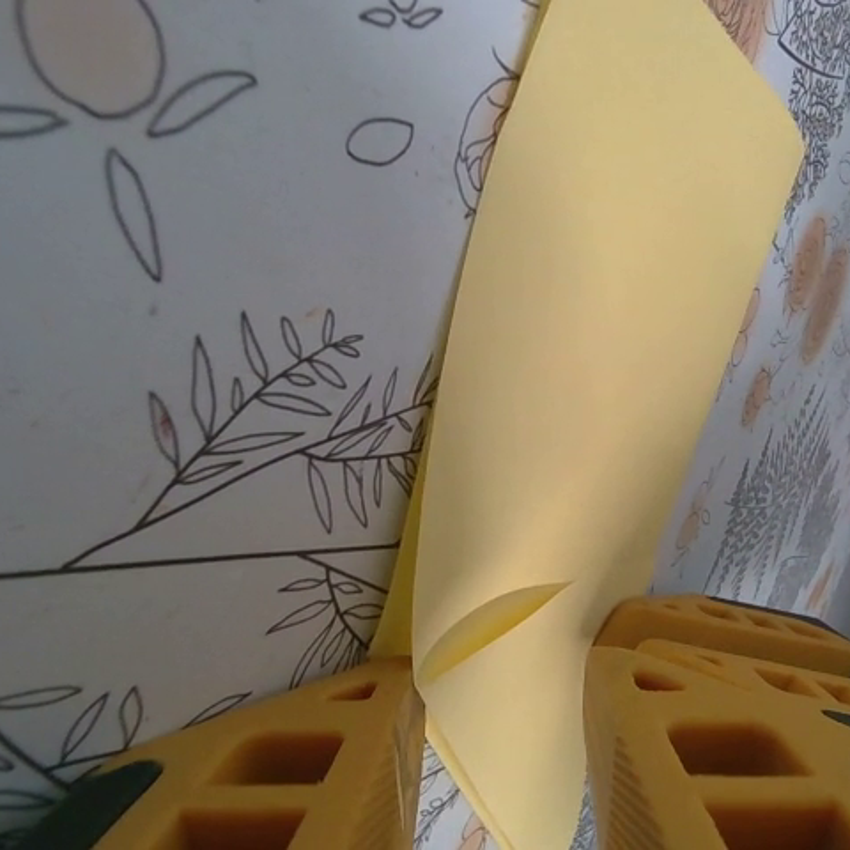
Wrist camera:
what sideways move puts the gripper in line with the leaf-print cloth seen at (199, 355)? Roughly is fine. -> My estimate is 26 mm to the left.
From the wrist camera, does the paper seen at (622, 319) show up left or right of the gripper? -> Right for the paper seen at (622, 319).
how far till the fingertips are even with the paper seen at (622, 319)
Roughly is fine. -> Approximately 44 mm.
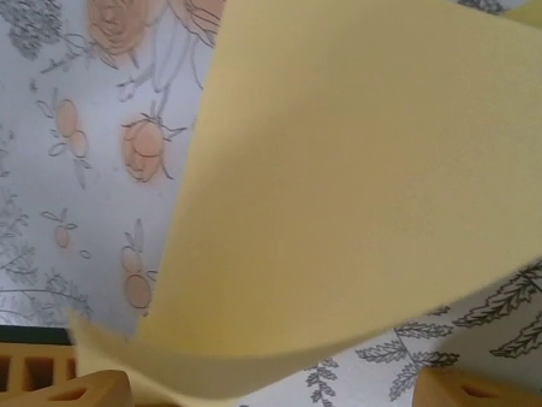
what sideways move puts the gripper in line with the bent yellow paper seen at (389, 186)? Roughly is fine. -> My estimate is 22 mm to the right.
how far till the fingertips are even with the bent yellow paper seen at (389, 186)
Roughly is fine. -> Approximately 15 mm.
